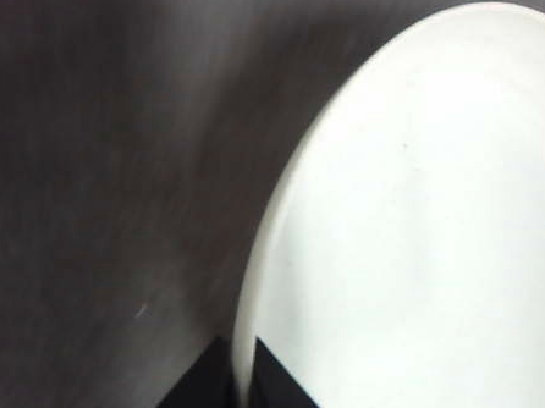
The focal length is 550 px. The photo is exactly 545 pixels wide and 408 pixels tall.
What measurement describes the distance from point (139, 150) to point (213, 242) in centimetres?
3.9

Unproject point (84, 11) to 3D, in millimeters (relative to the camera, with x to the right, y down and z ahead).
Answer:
(-62, -63, 182)

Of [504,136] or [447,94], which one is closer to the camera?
[447,94]

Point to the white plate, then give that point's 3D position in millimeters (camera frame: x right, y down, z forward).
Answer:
[450,270], at (53, 20, 169)

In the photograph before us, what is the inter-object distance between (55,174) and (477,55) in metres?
0.130

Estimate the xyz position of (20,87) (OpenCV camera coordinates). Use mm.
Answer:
(-79, -37, 172)

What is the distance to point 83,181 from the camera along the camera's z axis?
0.176 m

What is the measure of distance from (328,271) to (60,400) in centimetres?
9.5

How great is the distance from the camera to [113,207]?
0.583 ft

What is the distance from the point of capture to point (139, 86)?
18.6cm

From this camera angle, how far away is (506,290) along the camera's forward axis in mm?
190

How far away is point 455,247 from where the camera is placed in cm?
17.1

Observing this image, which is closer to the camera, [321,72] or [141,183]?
[141,183]

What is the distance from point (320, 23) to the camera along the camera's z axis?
0.697ft

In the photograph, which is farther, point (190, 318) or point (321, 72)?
point (321, 72)

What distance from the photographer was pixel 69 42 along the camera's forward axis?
179 millimetres

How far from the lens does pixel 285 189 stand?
0.111 metres

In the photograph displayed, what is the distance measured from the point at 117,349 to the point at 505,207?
5.33 inches
